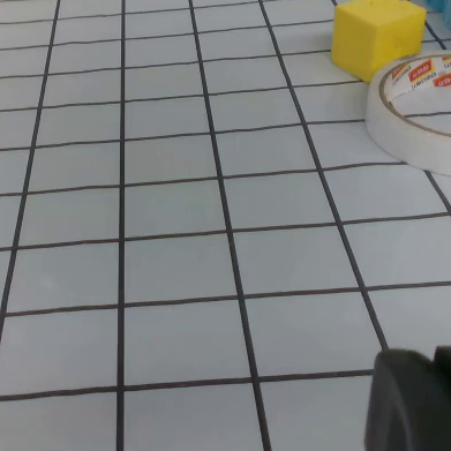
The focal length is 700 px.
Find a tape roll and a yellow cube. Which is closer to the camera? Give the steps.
Tape roll: pixel (438, 151), depth ≈ 33.8 cm
Yellow cube: pixel (377, 27), depth ≈ 38.9 cm
Depths: 33.8 < 38.9
Answer: tape roll
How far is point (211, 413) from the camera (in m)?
0.247
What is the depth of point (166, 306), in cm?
28.9
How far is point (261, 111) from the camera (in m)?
0.402
